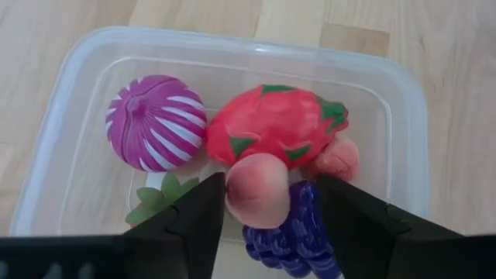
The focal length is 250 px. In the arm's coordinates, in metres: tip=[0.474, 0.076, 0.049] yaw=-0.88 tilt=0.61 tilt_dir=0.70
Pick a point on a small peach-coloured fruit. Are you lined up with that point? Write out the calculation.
Small peach-coloured fruit: at (258, 188)
Where the gripper would land if lowered vertically: (273, 185)
Gap right in the picture ≈ -0.007 m
Gap up in the picture ≈ -0.002 m
Picture right, in the arm's axes = (cos(yaw), sin(yaw)) = (cos(-0.88), sin(-0.88)) = (0.637, -0.771)
Picture up, in the arm's axes = (-sin(yaw), cos(yaw)) = (0.771, 0.637)
Move = gap right × picture right + gap up × picture up = -0.007 × (0.637, -0.771) + (-0.002) × (0.771, 0.637) = (-0.006, 0.004) m
Goal = tip + move = (0.474, 0.076) + (-0.006, 0.004) = (0.468, 0.080) m
Length of the move = √((-0.006)² + 0.004²) = 0.007 m
Lined up (within 0.02 m)? 0.007 < 0.02, so yes
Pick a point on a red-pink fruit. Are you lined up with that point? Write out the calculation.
Red-pink fruit: at (275, 128)
Where the gripper would land if lowered vertically: (273, 185)
Gap right in the picture ≈ 0.001 m
Gap up in the picture ≈ 0.026 m
Picture right, in the arm's axes = (cos(yaw), sin(yaw)) = (cos(-0.88), sin(-0.88)) = (0.637, -0.771)
Picture up, in the arm's axes = (-sin(yaw), cos(yaw)) = (0.771, 0.637)
Move = gap right × picture right + gap up × picture up = 0.001 × (0.637, -0.771) + 0.026 × (0.771, 0.637) = (0.021, 0.016) m
Goal = tip + move = (0.474, 0.076) + (0.021, 0.016) = (0.495, 0.092) m
Length of the move = √(0.021² + 0.016²) = 0.026 m
Lined up (within 0.02 m)? 0.026 ≥ 0.02, so no
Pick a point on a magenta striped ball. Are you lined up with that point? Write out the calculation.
Magenta striped ball: at (155, 122)
Where the gripper would land if lowered vertically: (273, 185)
Gap right in the picture ≈ -0.058 m
Gap up in the picture ≈ 0.031 m
Picture right, in the arm's axes = (cos(yaw), sin(yaw)) = (cos(-0.88), sin(-0.88)) = (0.637, -0.771)
Picture up, in the arm's axes = (-sin(yaw), cos(yaw)) = (0.771, 0.637)
Move = gap right × picture right + gap up × picture up = -0.058 × (0.637, -0.771) + 0.031 × (0.771, 0.637) = (-0.013, 0.064) m
Goal = tip + move = (0.474, 0.076) + (-0.013, 0.064) = (0.461, 0.140) m
Length of the move = √((-0.013)² + 0.064²) = 0.065 m
Lined up (within 0.02 m)? 0.065 ≥ 0.02, so no
